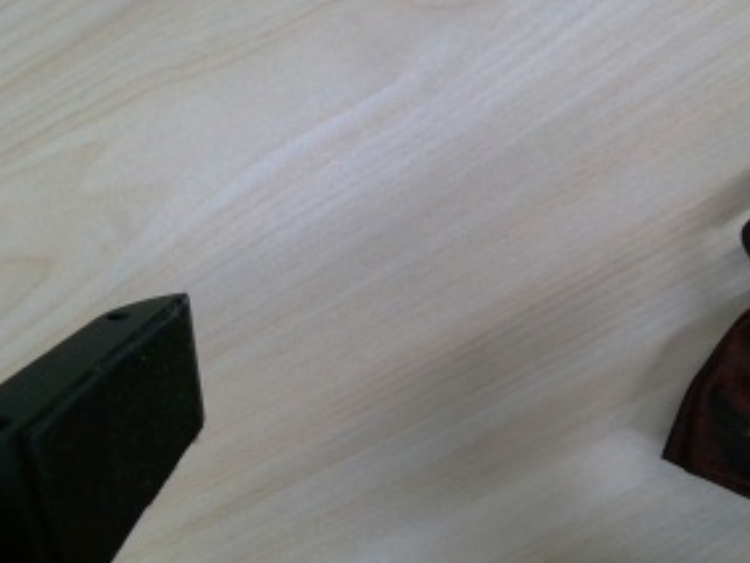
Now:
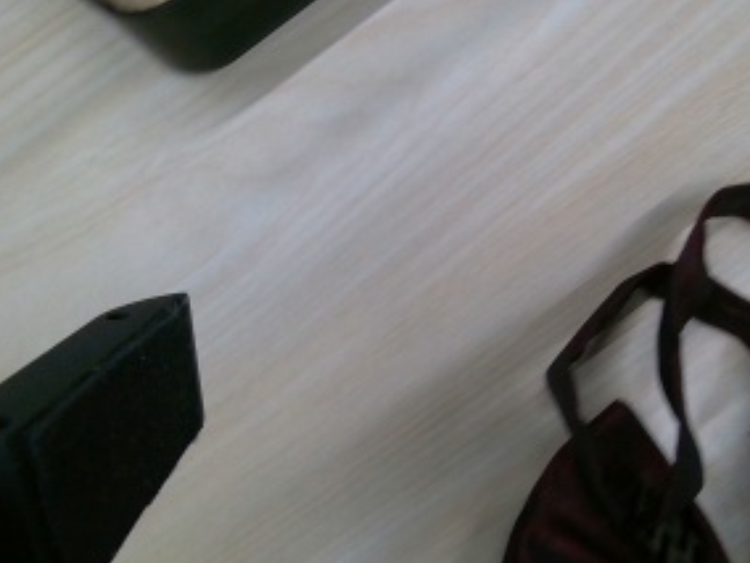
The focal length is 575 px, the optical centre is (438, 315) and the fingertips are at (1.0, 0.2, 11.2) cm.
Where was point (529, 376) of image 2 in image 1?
[721, 234]
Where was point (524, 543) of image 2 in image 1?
[704, 398]
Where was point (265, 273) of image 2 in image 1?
[443, 105]
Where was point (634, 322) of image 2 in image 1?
out of view
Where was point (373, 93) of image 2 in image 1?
out of view
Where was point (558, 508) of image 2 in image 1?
[746, 362]
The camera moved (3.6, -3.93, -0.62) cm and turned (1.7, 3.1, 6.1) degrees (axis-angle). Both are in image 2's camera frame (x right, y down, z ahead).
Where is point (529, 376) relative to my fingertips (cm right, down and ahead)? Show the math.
In image 1: (721, 234)
Lens distortion: small
With the camera's turn undone = (721, 234) rotated by (-1.7, -3.1, -6.1) degrees = (673, 226)
Shift in y = 226 - 376 = -150 px
Pixels from centre = 226 - 315 = -89 px
Depth = (focal length · move down - pixels from centre · move ahead) / shift = (575 · (-3.93) - (-89) · (-0.62)) / (-150) = (-2259.75 - 55.18) / (-150) = -2314.93 / (-150) = 15.4 cm
Right of the camera = (x - centre x) · depth / focal length = (529 - 438) · 15.4 / 575 = 2.4 cm
Down from the camera = (y - centre y) · depth / focal length = (376 - 315) · 15.4 / 575 = 1.6 cm
Offset = (right, down, depth) - fingertips = (2.4, 1.6, 15.4) - (1.0, 0.2, 11.2) = (1.4, 1.4, 4.2) cm
Would the fingertips close on that exact spot? no
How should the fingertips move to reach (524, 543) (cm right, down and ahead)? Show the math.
In image 1: (704, 398)
Lens distortion: small
With the camera's turn undone = (704, 398) rotated by (-1.7, -3.1, -6.1) degrees = (676, 387)
Shift in y = 387 - 543 = -156 px
Pixels from centre = 387 - 315 = 72 px
Depth = (focal length · move down - pixels from centre · move ahead) / shift = (575 · (-3.93) - 72 · (-0.62)) / (-156) = (-2259.75 - (-44.64)) / (-156) = -2215.11 / (-156) = 14.2 cm
Right of the camera = (x - centre x) · depth / focal length = (524 - 438) · 14.2 / 575 = 2.1 cm
Down from the camera = (y - centre y) · depth / focal length = (543 - 315) · 14.2 / 575 = 5.6 cm
Offset = (right, down, depth) - fingertips = (2.1, 5.6, 14.2) - (1.0, 0.2, 11.2) = (1.1, 5.4, 3.0) cm
Would the fingertips close on that exact spot? no
